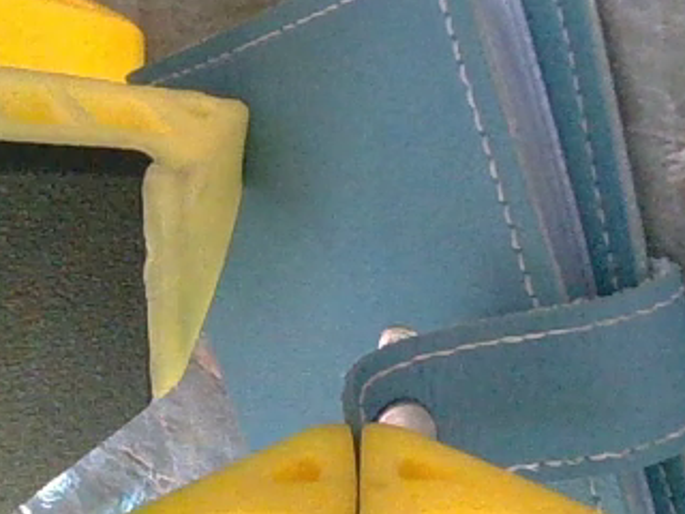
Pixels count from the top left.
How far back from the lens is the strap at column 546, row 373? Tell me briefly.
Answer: The strap at column 546, row 373 appears at a camera distance of 101 millimeters.
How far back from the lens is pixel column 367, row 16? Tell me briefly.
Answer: Pixel column 367, row 16 appears at a camera distance of 103 millimeters.
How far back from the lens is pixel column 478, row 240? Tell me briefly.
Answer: Pixel column 478, row 240 appears at a camera distance of 105 millimeters.
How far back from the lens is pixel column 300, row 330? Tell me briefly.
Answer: Pixel column 300, row 330 appears at a camera distance of 132 millimeters.
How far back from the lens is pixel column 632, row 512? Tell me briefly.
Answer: Pixel column 632, row 512 appears at a camera distance of 111 millimeters.
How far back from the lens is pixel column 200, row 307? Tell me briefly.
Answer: Pixel column 200, row 307 appears at a camera distance of 111 millimeters.
